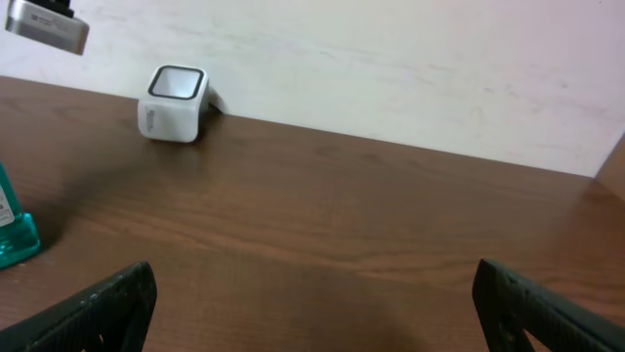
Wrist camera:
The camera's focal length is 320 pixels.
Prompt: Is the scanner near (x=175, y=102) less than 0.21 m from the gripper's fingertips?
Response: nope

